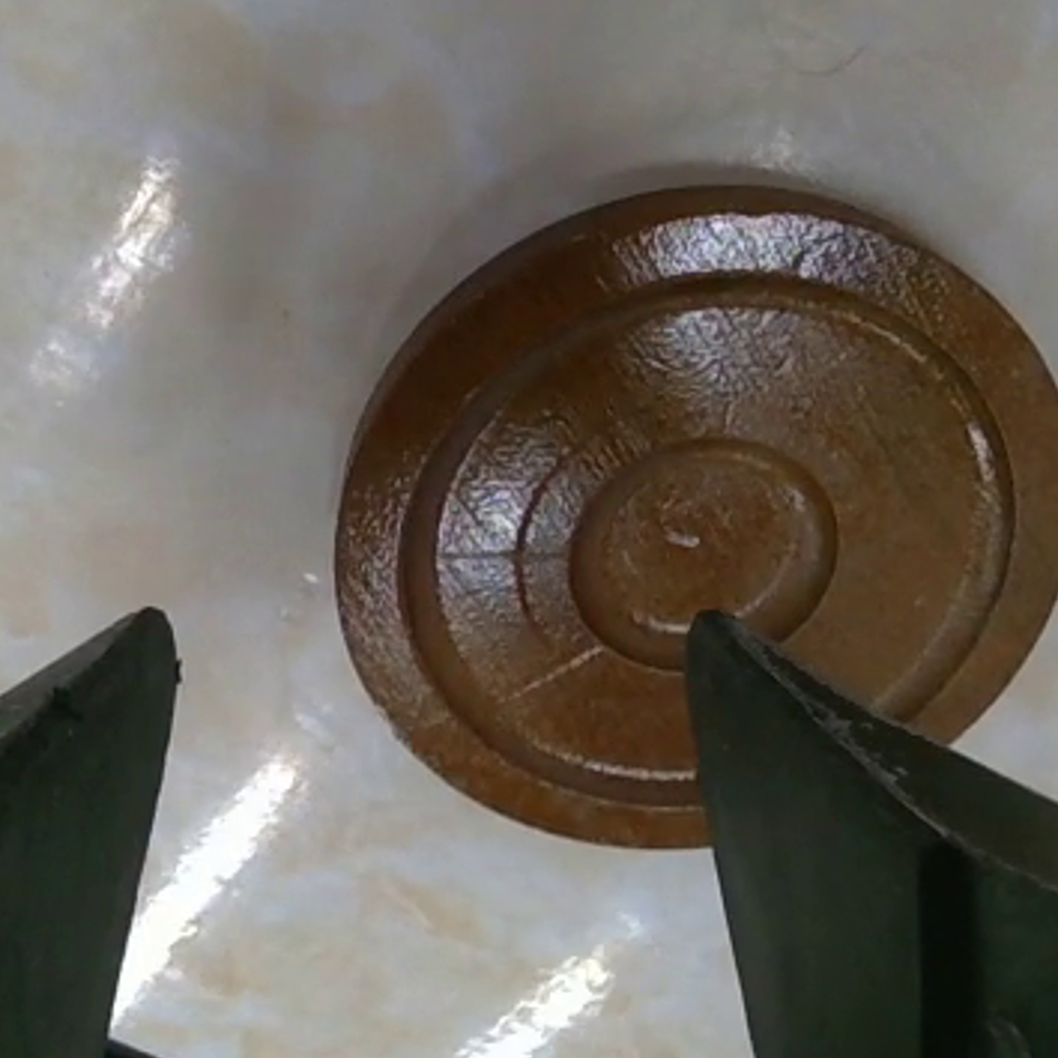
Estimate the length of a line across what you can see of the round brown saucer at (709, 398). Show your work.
Real span ≈ 10.8 cm
Edge pixels: (353, 650), (1041, 359)
Span in the image = √((1041 − 353)² + (650 − 359)²) = 747 px
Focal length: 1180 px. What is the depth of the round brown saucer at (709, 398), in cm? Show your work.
Distance from the camera = focal length × real span ÷ span in the image = 1180 × 10.8 ÷ 747 = 17.1 cm
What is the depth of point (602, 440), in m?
0.17
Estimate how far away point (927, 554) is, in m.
0.18
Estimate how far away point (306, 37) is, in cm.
14.9
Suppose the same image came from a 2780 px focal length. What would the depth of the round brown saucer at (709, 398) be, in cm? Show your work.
Distance from the camera = focal length × real span ÷ span in the image = 2780 × 10.8 ÷ 747 = 40.2 cm
